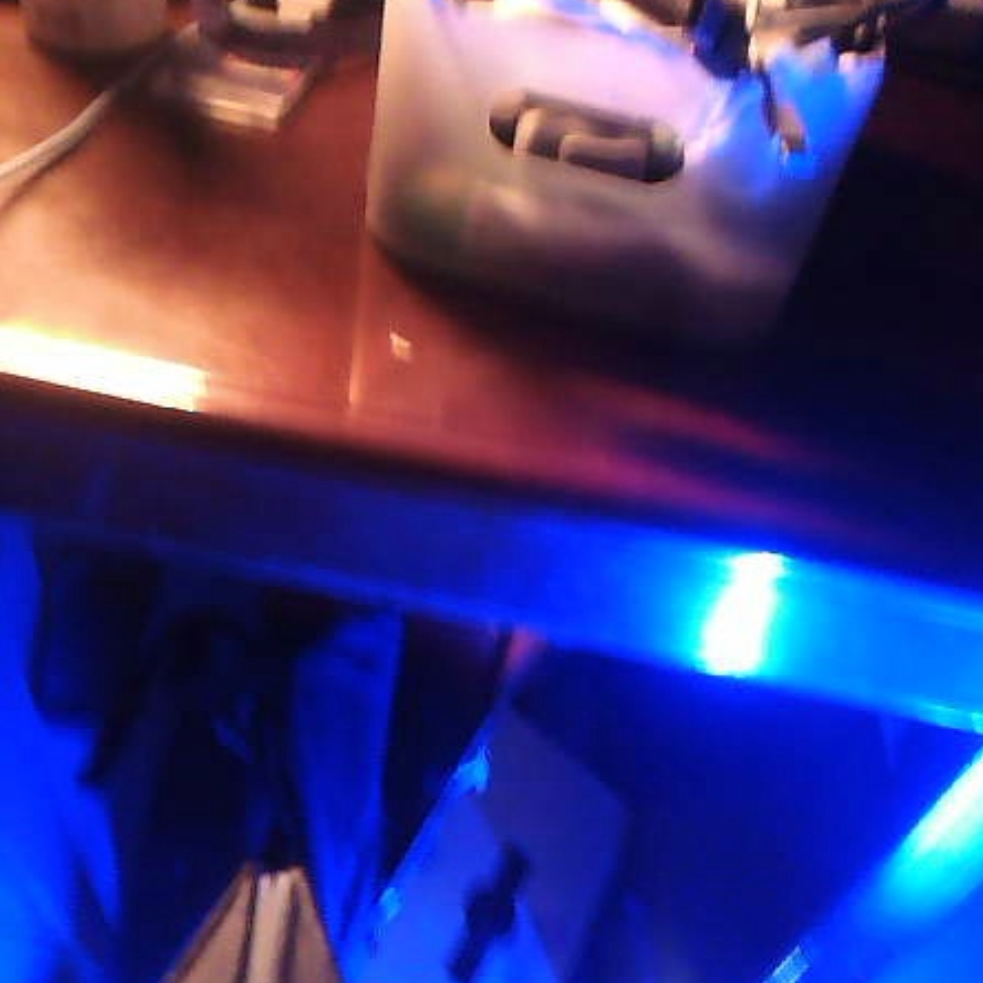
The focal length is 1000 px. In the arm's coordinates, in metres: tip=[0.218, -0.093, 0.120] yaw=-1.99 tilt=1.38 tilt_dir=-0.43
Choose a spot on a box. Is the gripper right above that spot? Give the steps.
Box: at (618, 249)
Spot straight below the gripper: below the picture
Offset right in the picture ≈ 0.087 m
Offset up in the picture ≈ 0.242 m
Picture right, in the arm's axes = (cos(yaw), sin(yaw)) = (cos(-1.99), sin(-1.99)) = (-0.407, -0.913)
Picture up, in the arm's axes = (-sin(yaw), cos(yaw)) = (0.913, -0.407)
Move = offset right * picture right + offset up * picture up = 0.087 * (-0.407, -0.913) + 0.242 * (0.913, -0.407) = (0.186, -0.178) m
Target = tip + move = (0.218, -0.093) + (0.186, -0.178) = (0.404, -0.271) m
Length of the move = sqrt(0.186^2 + (-0.178)^2) = 0.257 m
Lined up (within 0.02 m)? 0.257 >= 0.02, so no
